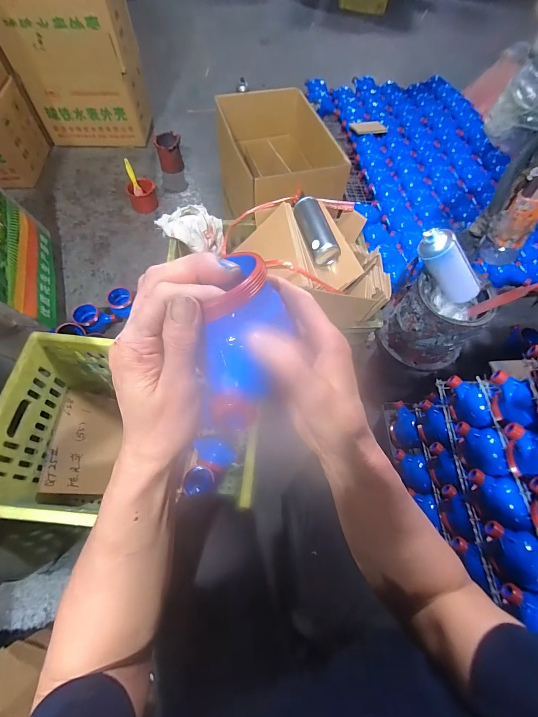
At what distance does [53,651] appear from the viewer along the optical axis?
0.822 feet

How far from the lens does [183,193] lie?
1336 millimetres

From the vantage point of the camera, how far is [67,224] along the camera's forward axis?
1181 millimetres

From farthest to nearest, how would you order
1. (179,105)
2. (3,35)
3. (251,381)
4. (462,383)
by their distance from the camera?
(179,105)
(3,35)
(462,383)
(251,381)

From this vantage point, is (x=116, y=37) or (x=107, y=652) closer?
(x=107, y=652)

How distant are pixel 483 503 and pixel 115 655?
0.571m

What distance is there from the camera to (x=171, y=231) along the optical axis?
2.626 feet

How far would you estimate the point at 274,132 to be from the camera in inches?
40.37

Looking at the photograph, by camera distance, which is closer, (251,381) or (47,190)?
(251,381)

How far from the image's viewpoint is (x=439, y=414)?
65.0cm

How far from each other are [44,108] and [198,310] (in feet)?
5.441

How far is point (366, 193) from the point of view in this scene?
1203mm

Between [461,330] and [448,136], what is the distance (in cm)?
110.3

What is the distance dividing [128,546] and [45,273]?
106.0 centimetres

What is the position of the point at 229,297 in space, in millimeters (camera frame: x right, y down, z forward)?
(-26, -39, 206)

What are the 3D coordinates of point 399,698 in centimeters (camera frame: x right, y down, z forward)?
(8.7, 22.6, 21.3)

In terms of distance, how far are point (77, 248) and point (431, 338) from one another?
1.183 meters

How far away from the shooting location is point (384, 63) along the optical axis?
1.865m

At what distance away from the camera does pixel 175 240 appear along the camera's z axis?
0.805m

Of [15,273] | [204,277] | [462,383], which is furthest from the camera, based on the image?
[15,273]

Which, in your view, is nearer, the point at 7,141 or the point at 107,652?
the point at 107,652

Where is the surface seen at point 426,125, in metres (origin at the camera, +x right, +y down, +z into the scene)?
(0.650, -0.964, 1.321)

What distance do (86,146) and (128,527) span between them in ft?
5.629
